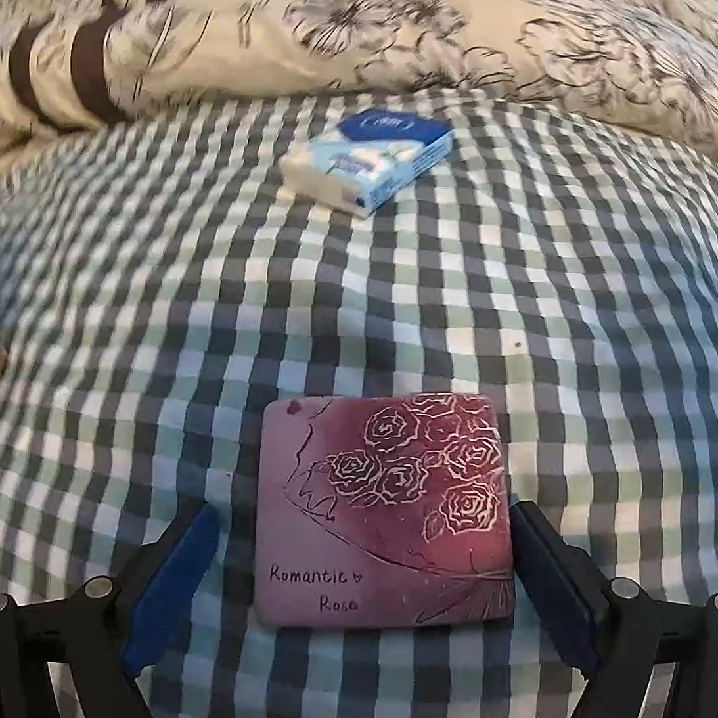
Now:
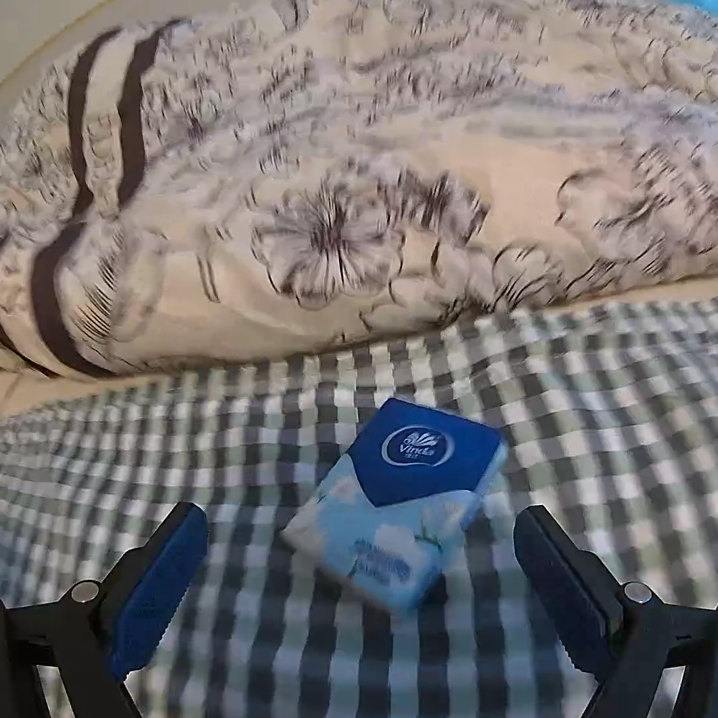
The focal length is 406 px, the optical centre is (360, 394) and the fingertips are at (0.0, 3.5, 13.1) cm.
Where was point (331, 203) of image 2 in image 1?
[348, 1]
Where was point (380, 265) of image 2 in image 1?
[377, 39]
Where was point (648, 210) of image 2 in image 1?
[595, 58]
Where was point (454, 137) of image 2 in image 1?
out of view
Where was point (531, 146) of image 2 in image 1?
out of view
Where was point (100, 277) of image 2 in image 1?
[148, 32]
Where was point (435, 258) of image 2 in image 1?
[419, 41]
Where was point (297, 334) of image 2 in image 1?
[303, 75]
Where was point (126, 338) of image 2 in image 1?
[161, 73]
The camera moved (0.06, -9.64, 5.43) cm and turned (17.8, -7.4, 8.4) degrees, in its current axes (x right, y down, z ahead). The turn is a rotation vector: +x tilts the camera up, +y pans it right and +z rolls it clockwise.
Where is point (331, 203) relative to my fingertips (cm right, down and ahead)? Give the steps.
In image 1: (348, 1)
Lens distortion: too large to triangulate
Estimated depth: about 18.9 cm
Right of the camera: about -1.5 cm
Down from the camera: about -9.7 cm
From the fingertips = (right, down, depth) - fingertips = (-1.5, -9.7, 18.9) - (0.0, 3.5, 13.1) = (-1.5, -13.2, 5.8) cm
Between the fingers? no
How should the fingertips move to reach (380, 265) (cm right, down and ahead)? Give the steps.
In image 1: (377, 39)
Lens distortion: too large to triangulate
Estimated depth: about 18.2 cm
Right of the camera: about 0.9 cm
Down from the camera: about -6.0 cm
From the fingertips = (right, down, depth) - fingertips = (0.9, -6.0, 18.2) - (0.0, 3.5, 13.1) = (0.9, -9.5, 5.1) cm
Between the fingers? no
